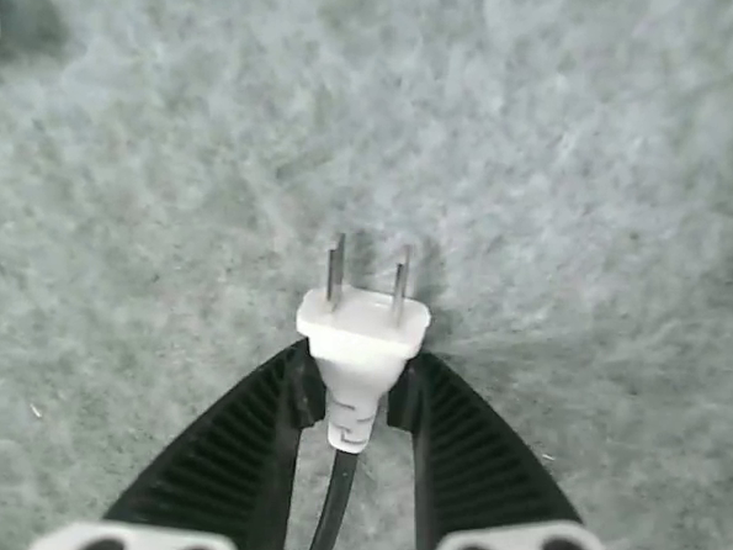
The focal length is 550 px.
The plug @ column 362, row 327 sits 0.107 m from the camera.
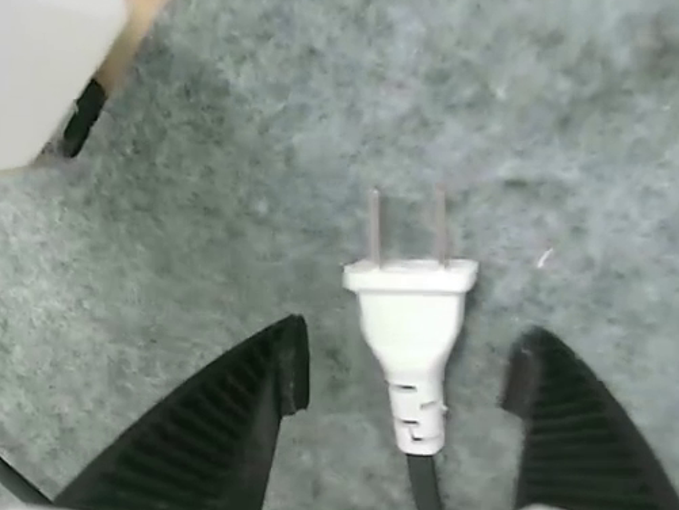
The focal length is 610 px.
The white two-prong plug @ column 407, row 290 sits 0.122 m from the camera.
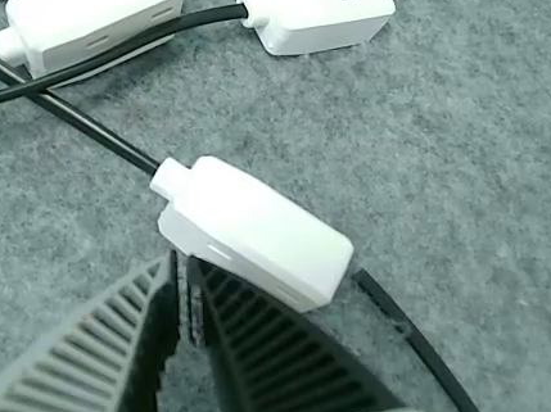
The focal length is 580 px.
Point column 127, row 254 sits 0.168 m from the camera.
